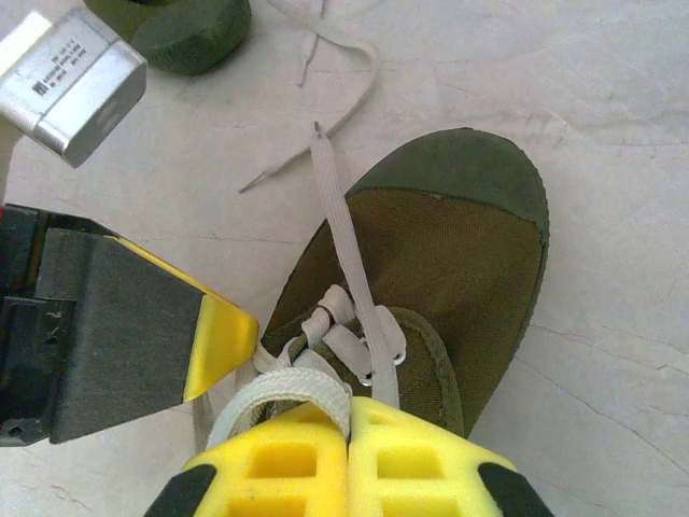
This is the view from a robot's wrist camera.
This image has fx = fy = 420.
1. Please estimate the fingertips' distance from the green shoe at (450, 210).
10.7 centimeters
